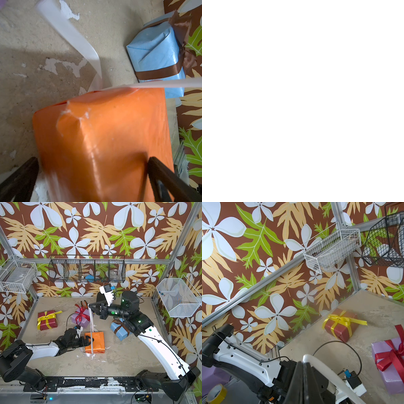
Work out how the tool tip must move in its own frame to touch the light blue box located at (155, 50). 4.3 inches right, 2.8 inches up and 6.1 inches forward
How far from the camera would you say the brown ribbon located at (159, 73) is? 8.8 inches
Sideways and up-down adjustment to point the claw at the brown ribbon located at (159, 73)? 5.1 inches right and 1.2 inches up
